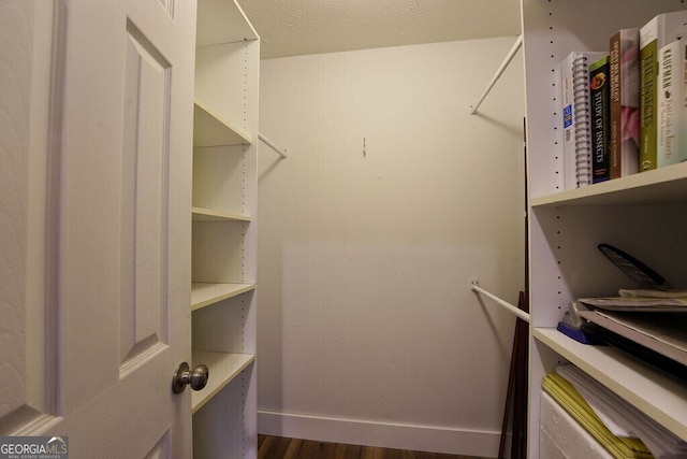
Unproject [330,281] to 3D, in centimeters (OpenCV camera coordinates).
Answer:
(-8, 32, 167)

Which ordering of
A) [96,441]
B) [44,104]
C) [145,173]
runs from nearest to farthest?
[44,104]
[96,441]
[145,173]

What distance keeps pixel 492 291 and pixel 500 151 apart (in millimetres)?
814

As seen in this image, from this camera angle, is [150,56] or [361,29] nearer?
[150,56]

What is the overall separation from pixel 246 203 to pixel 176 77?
624mm

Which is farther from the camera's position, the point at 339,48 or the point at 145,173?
the point at 339,48

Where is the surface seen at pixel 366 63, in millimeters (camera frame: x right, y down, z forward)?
(144, -1034, 1660)

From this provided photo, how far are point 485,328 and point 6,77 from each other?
1.86 metres

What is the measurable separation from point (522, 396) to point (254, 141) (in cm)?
182

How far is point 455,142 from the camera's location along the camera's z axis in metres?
1.58

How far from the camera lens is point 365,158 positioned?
1.65 meters

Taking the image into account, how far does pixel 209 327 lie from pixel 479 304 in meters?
1.44

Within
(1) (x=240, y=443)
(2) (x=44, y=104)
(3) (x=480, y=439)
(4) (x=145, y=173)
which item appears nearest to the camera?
(2) (x=44, y=104)

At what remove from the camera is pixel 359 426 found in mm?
1575

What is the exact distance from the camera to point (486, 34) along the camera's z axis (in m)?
1.54

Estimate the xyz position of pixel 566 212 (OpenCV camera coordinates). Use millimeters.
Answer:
(617, -48, 736)

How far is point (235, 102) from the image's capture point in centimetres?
123

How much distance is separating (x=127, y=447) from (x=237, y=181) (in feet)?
3.19

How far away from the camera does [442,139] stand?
159 cm

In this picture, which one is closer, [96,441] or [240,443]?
[96,441]

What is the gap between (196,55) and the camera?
4.07ft

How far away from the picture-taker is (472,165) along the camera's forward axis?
156 cm

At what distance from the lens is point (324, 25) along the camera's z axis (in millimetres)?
1472
